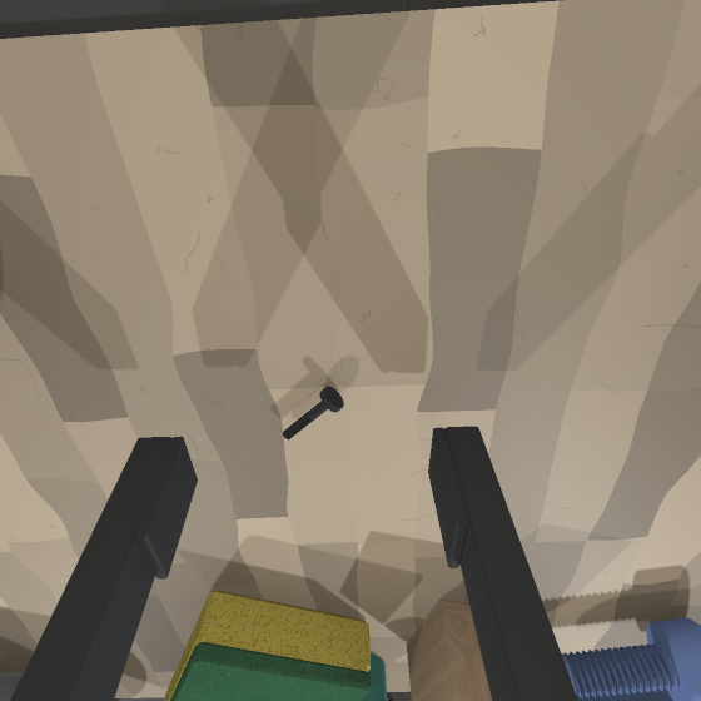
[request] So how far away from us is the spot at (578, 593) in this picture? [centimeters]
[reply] 17.9 cm
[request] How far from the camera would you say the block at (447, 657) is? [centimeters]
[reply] 16.4 cm
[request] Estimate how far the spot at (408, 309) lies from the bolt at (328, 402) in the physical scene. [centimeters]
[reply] 3.1 cm
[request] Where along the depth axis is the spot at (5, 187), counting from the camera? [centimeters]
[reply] 9.3 cm
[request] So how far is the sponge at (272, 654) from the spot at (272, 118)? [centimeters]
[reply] 17.7 cm
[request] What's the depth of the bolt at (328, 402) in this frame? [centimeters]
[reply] 11.5 cm
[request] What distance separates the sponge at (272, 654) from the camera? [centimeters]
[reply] 16.6 cm
